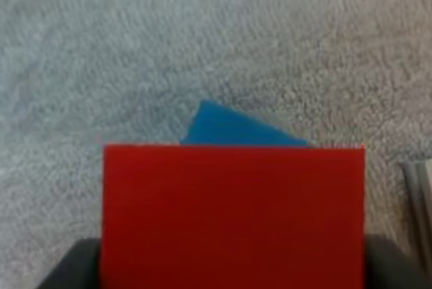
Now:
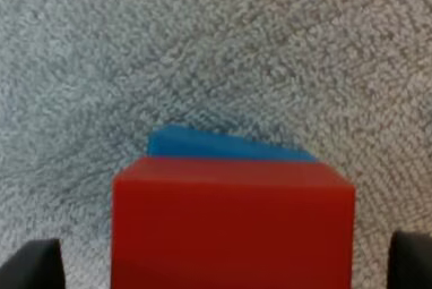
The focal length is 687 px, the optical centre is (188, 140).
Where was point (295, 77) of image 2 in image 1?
[301, 102]
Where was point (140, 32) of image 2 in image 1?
[194, 44]
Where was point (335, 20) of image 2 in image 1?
[338, 69]
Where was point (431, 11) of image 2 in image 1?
[407, 78]
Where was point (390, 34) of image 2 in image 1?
[376, 88]
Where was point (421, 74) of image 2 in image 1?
[392, 121]
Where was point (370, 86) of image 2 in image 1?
[354, 121]
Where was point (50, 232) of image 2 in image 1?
[87, 179]
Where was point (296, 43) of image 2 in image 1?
[307, 78]
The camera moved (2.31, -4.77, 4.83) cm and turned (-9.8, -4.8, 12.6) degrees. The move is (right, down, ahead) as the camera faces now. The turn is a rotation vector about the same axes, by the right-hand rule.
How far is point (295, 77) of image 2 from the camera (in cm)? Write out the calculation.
Match in image 1: (301, 102)
Lens distortion: small
Without the rotation = (301, 102) rotated by (9.8, 4.8, -12.6) degrees = (340, -51)
Disparity in y = -51 - 77 = -128 px
Pixels from centre = -51 - 140 = -191 px
Depth = (focal length * move down - pixels from centre * move ahead) / disparity = (687 * (-4.77) - (-191) * 4.83) / (-128) = (-3276.99 - (-922.53)) / (-128) = -2354.46 / (-128) = 18.4 cm
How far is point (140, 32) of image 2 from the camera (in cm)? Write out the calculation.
Match in image 1: (194, 44)
Lens distortion: small
Without the rotation = (194, 44) rotated by (9.8, 4.8, -12.6) degrees = (217, -85)
Disparity in y = -85 - 32 = -117 px
Pixels from centre = -85 - 140 = -225 px
Depth = (focal length * move down - pixels from centre * move ahead) / disparity = (687 * (-4.77) - (-225) * 4.83) / (-117) = (-3276.99 - (-1086.75)) / (-117) = -2190.24 / (-117) = 18.7 cm
